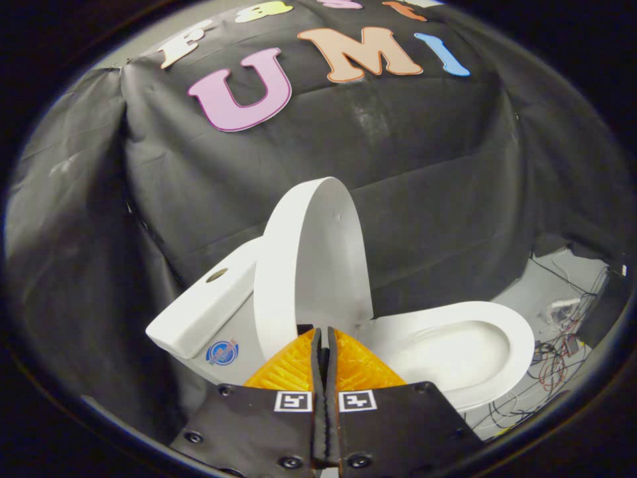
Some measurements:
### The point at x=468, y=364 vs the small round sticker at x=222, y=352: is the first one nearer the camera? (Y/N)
N

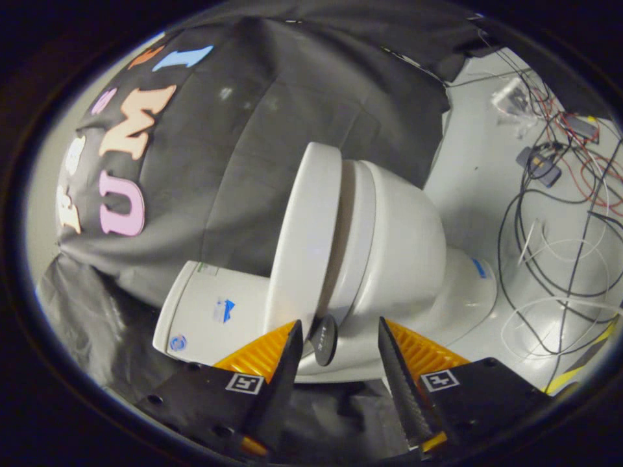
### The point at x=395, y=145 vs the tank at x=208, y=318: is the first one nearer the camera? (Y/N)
N

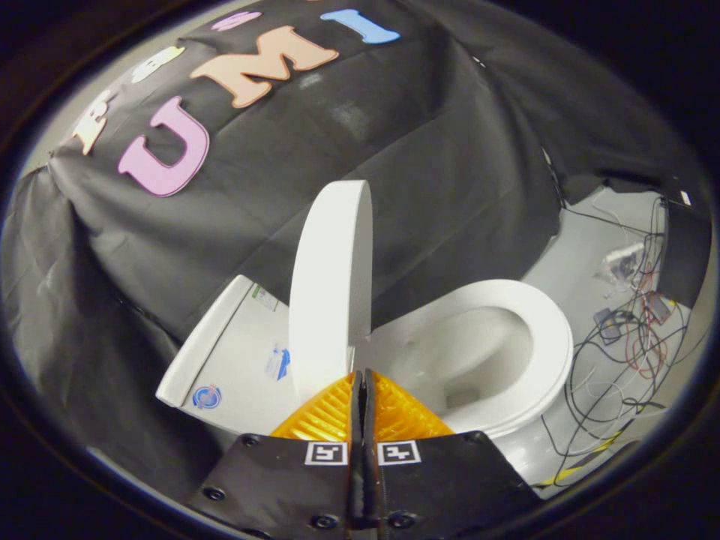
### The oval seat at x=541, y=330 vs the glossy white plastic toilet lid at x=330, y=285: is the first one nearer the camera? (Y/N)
N

